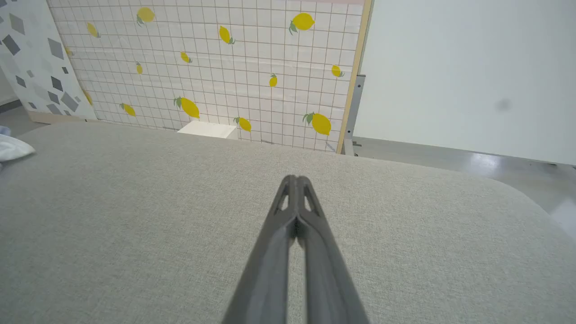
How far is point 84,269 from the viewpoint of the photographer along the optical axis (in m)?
0.211

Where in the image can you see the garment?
[11, 148]

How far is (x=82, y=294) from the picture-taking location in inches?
7.62

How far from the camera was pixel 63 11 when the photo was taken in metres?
0.851

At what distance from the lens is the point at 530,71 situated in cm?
83.1

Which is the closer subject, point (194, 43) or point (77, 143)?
point (77, 143)

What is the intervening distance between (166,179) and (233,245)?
6.44 inches

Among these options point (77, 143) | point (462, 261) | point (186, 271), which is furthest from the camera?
point (77, 143)

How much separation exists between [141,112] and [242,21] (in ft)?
2.244

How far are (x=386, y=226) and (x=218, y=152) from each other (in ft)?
0.980

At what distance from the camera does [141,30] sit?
846 mm

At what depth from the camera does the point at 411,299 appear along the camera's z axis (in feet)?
0.670

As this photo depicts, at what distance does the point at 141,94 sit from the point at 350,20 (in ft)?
3.088

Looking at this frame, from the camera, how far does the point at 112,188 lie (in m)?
0.306

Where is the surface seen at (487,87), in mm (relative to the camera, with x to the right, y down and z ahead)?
(835, -311, 895)

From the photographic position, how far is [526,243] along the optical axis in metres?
0.277

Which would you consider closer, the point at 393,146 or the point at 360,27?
the point at 360,27

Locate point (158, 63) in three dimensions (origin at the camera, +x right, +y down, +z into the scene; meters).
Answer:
(-0.543, -0.410, 0.911)
